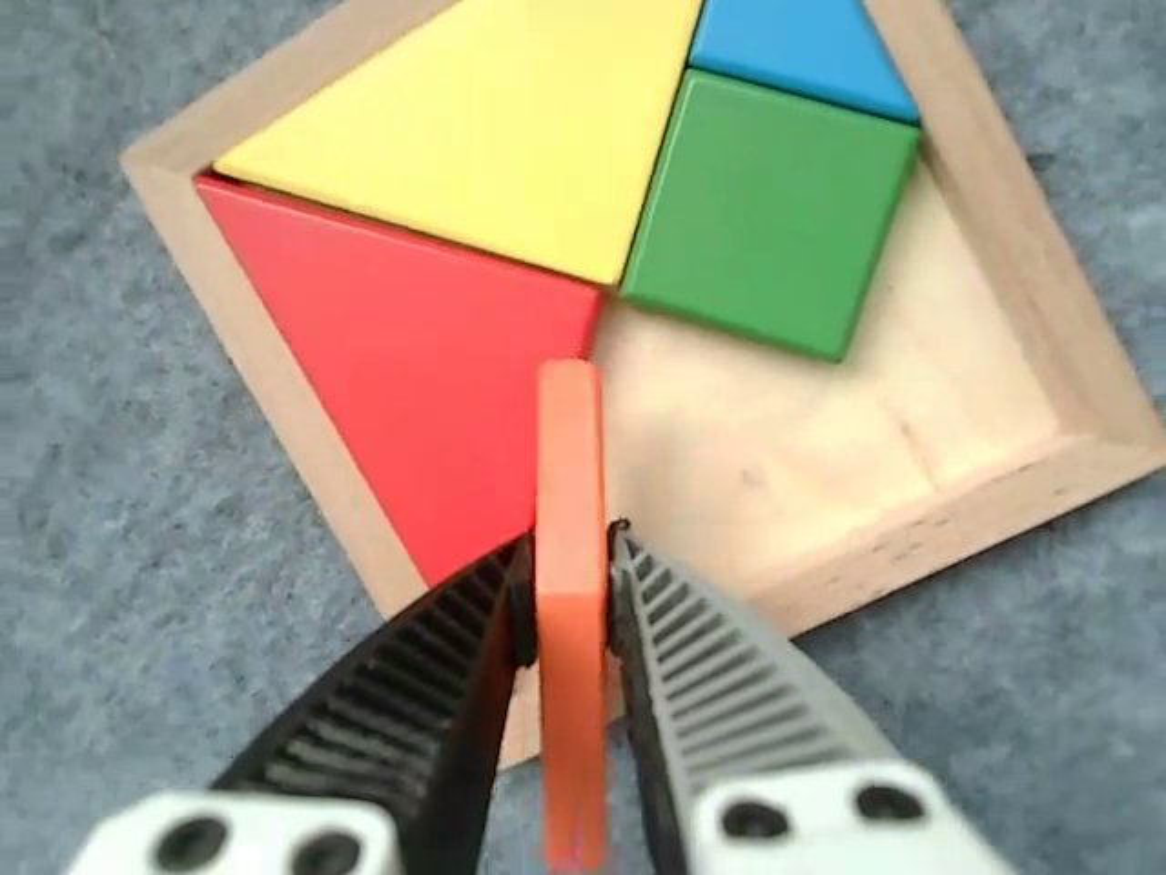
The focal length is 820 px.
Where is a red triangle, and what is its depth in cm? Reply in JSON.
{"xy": [429, 374], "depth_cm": 13.1}
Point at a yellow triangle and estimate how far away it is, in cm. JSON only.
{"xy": [492, 128], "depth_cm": 12.5}
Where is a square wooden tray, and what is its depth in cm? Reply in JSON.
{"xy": [829, 447], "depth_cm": 13.3}
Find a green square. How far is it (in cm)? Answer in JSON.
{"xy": [775, 210], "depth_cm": 12.1}
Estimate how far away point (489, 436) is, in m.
0.132
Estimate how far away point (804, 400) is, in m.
0.132
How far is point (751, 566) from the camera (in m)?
0.137
